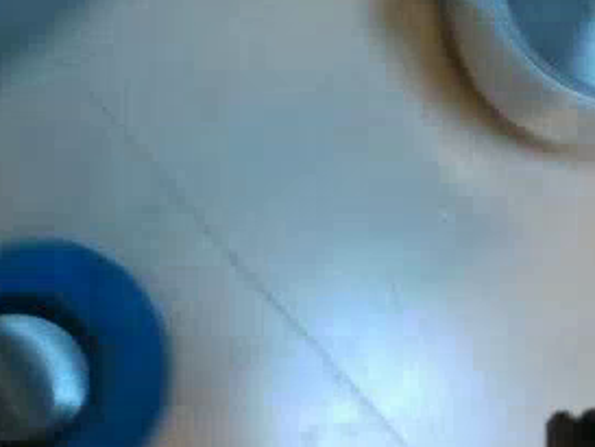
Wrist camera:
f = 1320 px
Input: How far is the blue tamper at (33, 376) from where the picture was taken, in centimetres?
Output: 24.8 cm
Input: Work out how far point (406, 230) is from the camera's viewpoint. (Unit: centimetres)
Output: 27.0 cm
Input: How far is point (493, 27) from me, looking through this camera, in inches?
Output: 9.3 in
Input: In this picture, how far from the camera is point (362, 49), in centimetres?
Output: 27.4 cm
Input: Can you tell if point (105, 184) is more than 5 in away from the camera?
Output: yes
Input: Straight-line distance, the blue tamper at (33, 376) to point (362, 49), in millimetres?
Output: 94 mm
